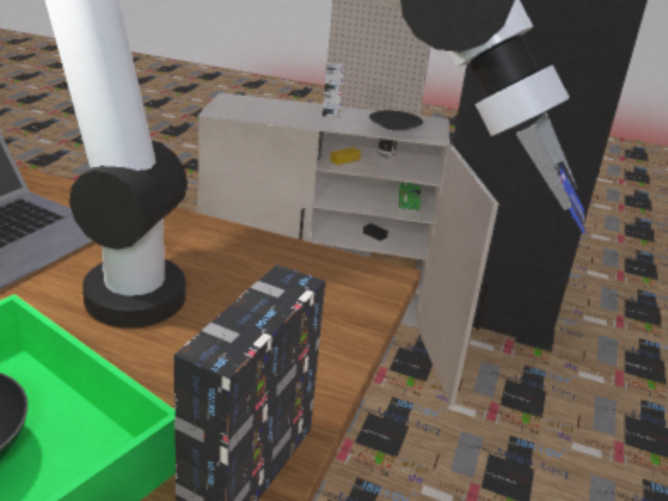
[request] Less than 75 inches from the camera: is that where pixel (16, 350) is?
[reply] Yep.
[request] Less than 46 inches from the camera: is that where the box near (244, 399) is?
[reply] Yep.
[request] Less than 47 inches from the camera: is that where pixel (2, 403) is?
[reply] Yep.
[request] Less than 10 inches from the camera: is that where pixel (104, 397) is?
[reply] Nope.
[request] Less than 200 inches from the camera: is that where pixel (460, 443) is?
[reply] Yep.
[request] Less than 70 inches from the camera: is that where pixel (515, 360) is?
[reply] Nope.
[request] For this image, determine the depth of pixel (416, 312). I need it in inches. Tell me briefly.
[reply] Close to 106.0 inches.
